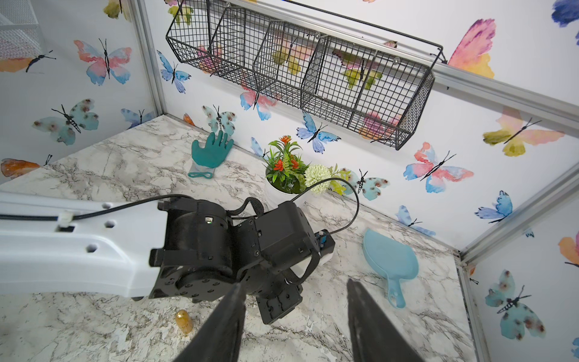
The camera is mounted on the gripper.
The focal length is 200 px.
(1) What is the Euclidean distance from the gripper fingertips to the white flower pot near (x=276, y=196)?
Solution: The white flower pot near (x=276, y=196) is 39.8 centimetres away.
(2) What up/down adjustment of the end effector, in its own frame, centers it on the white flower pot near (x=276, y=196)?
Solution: The gripper's vertical error to the white flower pot near (x=276, y=196), expressed in its own frame, is 16.6 centimetres down.
